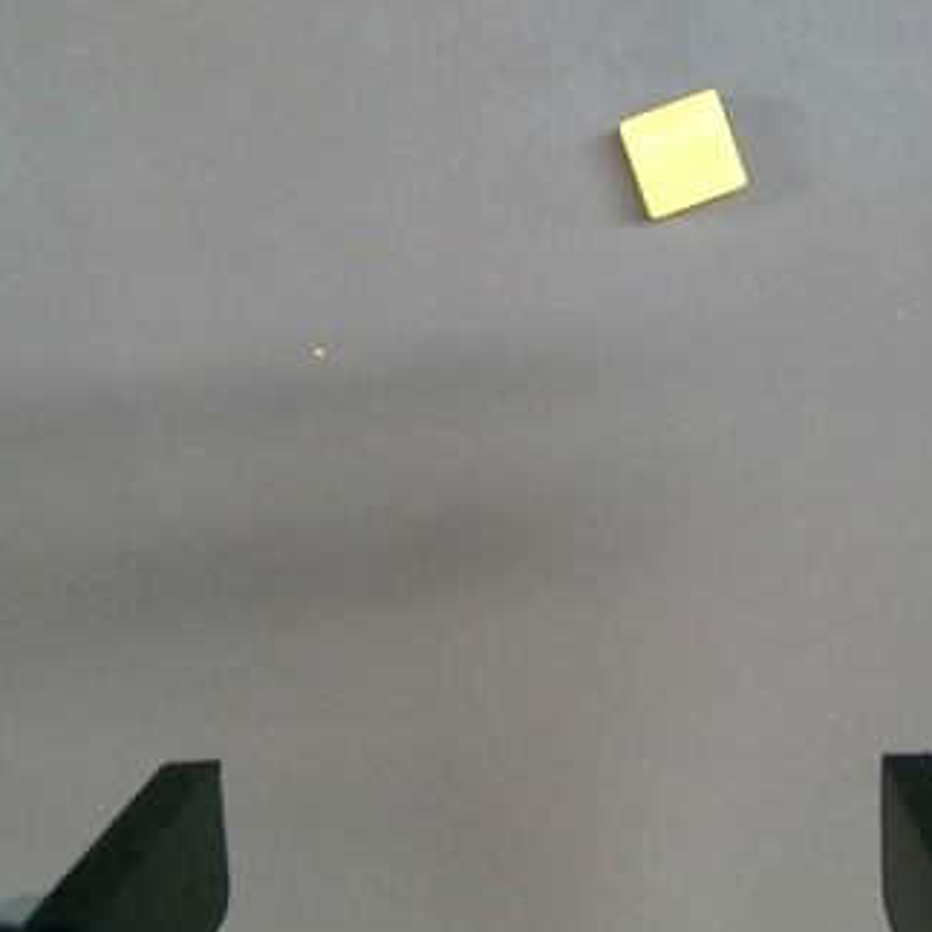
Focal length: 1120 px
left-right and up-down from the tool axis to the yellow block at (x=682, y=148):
2 inches right; 5 inches up.
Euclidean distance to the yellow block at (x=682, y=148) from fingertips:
17 inches.
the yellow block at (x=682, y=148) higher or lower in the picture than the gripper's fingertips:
Higher.
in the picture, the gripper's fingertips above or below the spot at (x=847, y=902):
Above.
